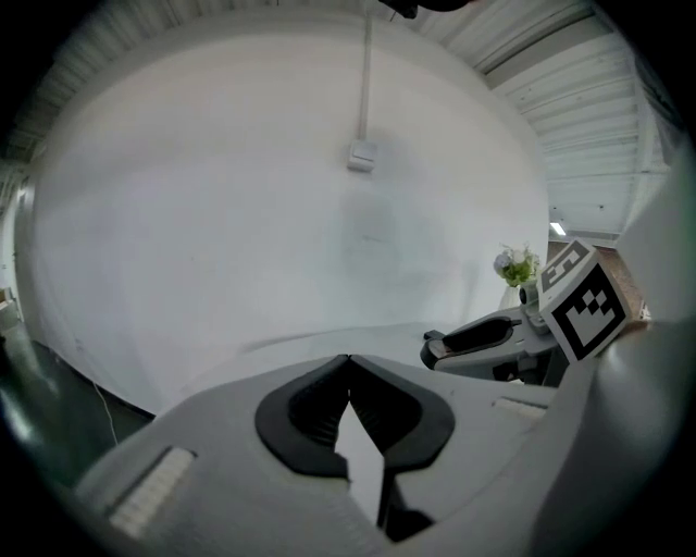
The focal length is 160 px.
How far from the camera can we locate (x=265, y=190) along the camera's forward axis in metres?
0.435

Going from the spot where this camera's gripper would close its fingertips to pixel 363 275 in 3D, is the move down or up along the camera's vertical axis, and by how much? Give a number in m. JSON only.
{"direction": "up", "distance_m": 0.058}

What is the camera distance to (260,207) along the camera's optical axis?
1.444 ft

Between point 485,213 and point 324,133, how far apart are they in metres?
0.819

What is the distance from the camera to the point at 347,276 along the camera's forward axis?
1.768ft

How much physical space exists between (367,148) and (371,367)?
0.579 m

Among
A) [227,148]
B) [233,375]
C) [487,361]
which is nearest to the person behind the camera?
[487,361]

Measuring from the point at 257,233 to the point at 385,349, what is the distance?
1.700 feet

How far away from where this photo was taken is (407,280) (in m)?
0.597

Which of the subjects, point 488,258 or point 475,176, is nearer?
point 475,176

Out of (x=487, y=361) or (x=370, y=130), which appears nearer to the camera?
(x=487, y=361)

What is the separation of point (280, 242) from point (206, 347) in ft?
1.565

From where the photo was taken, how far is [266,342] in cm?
50.6

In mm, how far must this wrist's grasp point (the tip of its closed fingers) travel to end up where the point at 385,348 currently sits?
394

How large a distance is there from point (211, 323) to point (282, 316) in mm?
258

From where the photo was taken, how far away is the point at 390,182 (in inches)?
20.41

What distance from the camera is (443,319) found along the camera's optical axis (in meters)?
0.683

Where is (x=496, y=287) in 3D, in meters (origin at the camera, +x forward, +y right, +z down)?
(0.765, 0.875, 0.062)

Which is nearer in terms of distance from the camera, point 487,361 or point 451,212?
point 487,361

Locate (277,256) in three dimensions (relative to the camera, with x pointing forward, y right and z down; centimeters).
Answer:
(47.7, -21.4, -6.5)

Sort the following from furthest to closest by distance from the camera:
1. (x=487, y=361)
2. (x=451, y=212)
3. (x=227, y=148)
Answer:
(x=451, y=212)
(x=227, y=148)
(x=487, y=361)

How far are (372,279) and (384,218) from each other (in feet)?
0.706

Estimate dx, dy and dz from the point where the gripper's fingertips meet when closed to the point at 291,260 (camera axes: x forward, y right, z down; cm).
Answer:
(37.9, -18.0, -10.5)

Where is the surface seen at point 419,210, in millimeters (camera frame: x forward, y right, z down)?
(561, 269, -251)

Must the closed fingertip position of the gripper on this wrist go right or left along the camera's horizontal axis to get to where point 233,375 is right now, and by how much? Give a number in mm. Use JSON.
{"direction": "left", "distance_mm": 254}

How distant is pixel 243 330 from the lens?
48.3 centimetres

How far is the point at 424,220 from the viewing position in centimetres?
57.3
